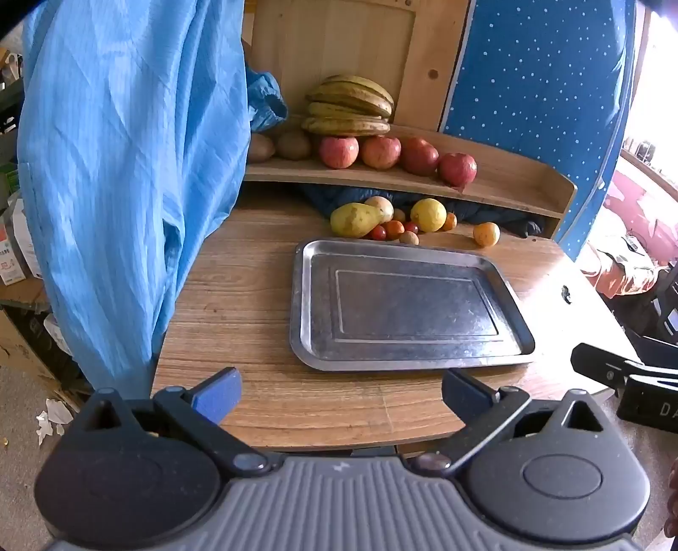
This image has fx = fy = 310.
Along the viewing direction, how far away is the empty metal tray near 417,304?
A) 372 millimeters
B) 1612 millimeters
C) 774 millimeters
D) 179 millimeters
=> A) 372 millimeters
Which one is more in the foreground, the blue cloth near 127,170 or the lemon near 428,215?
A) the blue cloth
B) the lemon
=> A) the blue cloth
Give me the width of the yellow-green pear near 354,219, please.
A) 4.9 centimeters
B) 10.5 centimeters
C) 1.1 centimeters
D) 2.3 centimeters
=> A) 4.9 centimeters
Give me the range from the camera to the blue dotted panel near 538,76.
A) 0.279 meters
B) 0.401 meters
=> B) 0.401 meters
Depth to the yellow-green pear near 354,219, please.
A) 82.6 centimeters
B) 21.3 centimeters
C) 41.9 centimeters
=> C) 41.9 centimeters
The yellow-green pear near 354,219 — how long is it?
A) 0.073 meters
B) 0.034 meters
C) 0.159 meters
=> A) 0.073 meters
